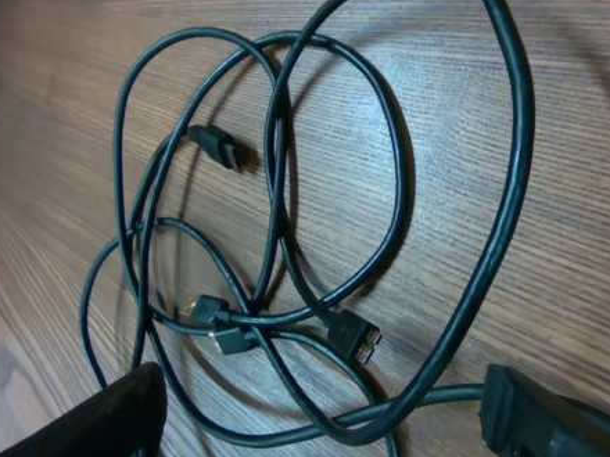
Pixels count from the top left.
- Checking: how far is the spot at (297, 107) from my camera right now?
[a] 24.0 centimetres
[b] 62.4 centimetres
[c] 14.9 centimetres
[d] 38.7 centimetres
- [a]
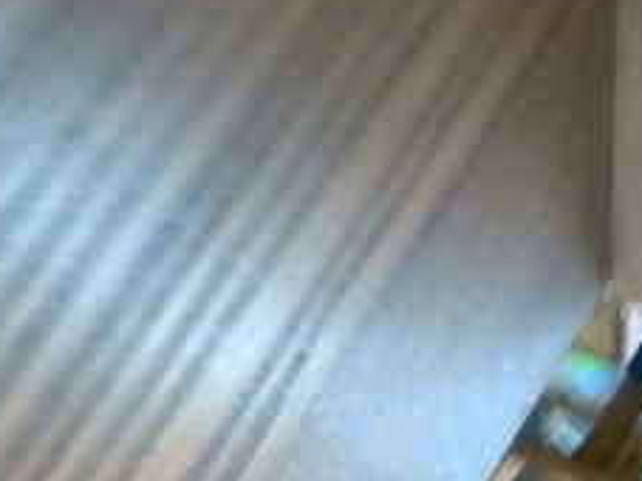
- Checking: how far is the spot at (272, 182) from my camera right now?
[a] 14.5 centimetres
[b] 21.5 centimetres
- [a]
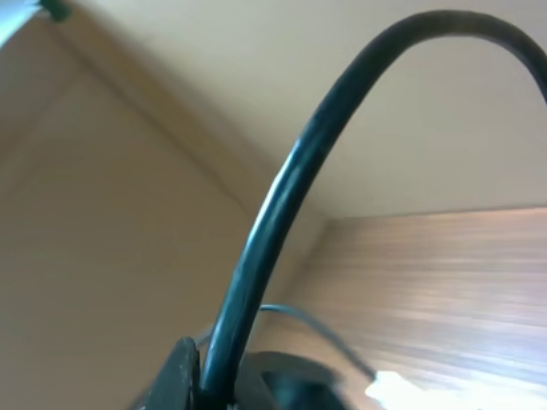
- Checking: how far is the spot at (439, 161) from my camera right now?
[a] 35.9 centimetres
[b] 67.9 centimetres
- [b]
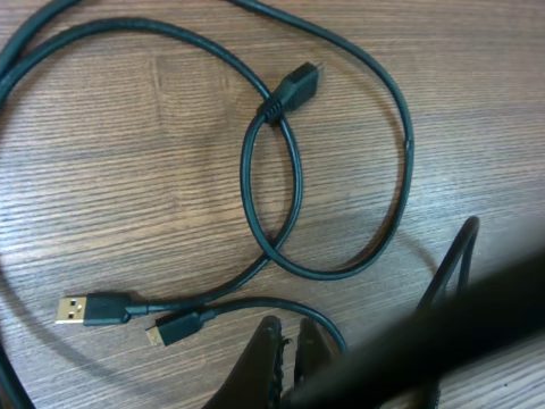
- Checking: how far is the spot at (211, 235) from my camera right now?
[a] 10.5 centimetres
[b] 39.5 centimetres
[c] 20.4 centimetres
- [c]
